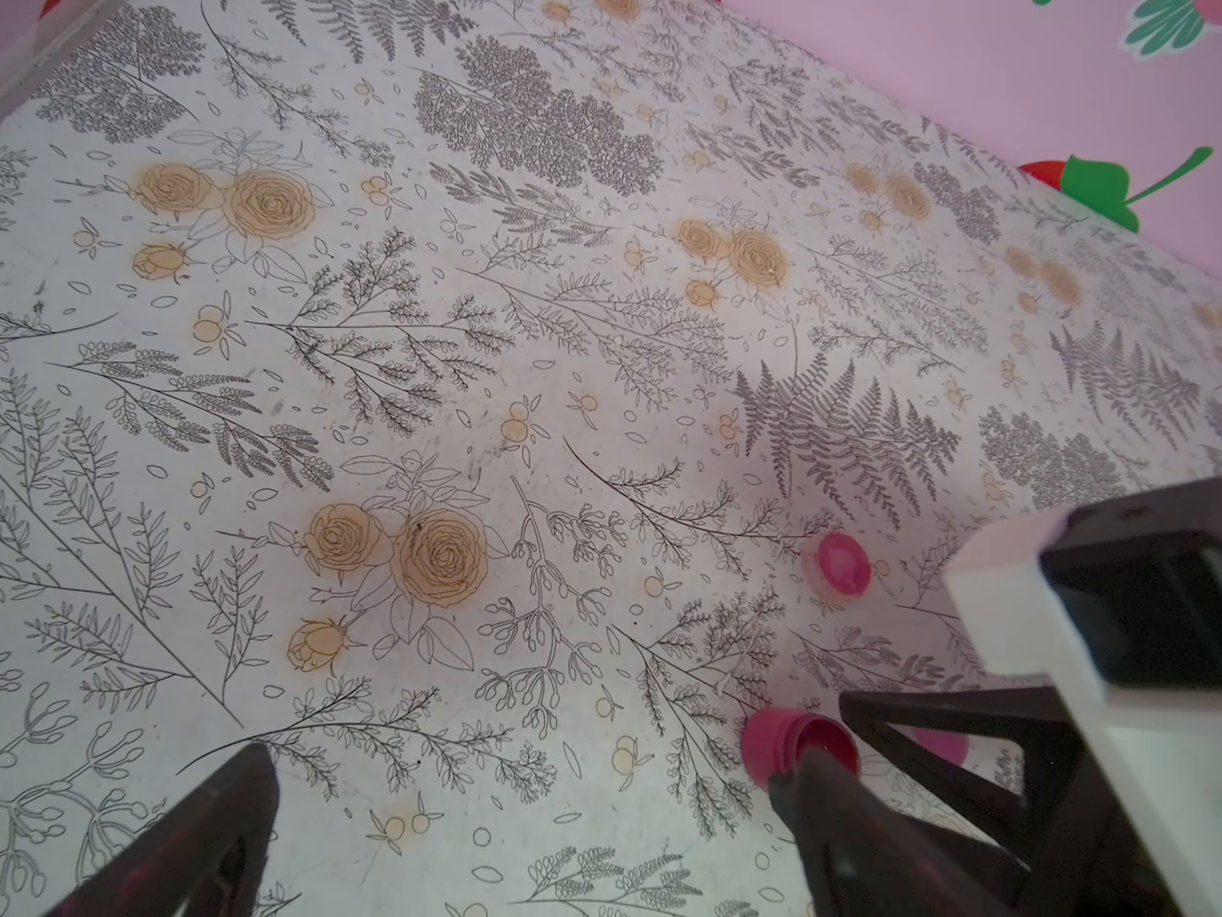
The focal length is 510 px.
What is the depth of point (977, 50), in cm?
41.4
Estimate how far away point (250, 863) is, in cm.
8.6
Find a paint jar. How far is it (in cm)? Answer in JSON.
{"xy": [783, 730], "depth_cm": 20.3}
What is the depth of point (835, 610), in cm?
25.3
